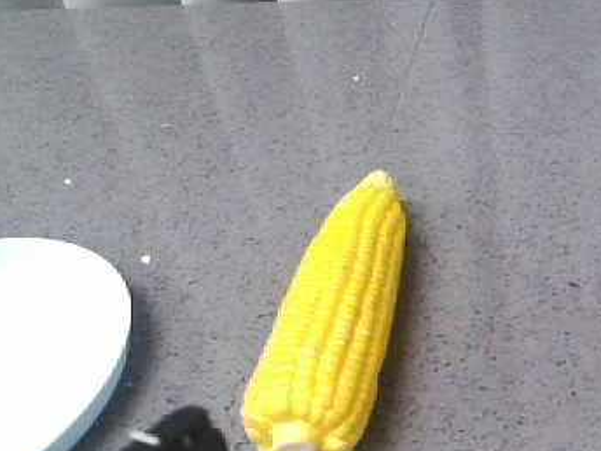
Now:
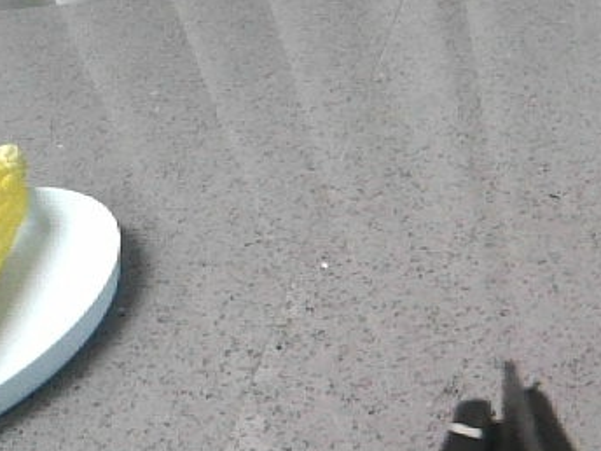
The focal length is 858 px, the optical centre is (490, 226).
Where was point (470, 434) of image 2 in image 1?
on the gripper
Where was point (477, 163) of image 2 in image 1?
[496, 238]
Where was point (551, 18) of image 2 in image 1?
[573, 70]
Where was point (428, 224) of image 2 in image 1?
[445, 308]
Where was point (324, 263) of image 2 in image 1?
hidden
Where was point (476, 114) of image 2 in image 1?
[495, 179]
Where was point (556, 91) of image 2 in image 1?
[577, 159]
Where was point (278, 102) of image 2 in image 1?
[293, 146]
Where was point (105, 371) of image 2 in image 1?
out of view
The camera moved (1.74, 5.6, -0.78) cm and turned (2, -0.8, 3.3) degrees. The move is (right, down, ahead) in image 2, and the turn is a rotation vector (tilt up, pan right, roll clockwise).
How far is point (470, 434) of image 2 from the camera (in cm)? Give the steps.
Same point in image 1: it moves with the camera, so can't triangulate
Depth ≈ 10.0 cm
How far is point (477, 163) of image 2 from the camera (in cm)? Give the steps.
Same point in image 1: (496, 238)
Lens distortion: small
Corrected for the turn = (496, 238) rotated by (-2, 0.8, -3.3) degrees = (510, 267)
Shift in y = 267 − 163 = 104 px
Pixels from centre = 267 − 226 = 41 px
Depth = (focal length × move down − pixels from centre × move ahead) ÷ shift = (858 × 5.6 − 41 × (-0.78)) ÷ 104 = (4804.8 − (-31.98)) ÷ 104 = 4836.78 ÷ 104 = 46.5 cm
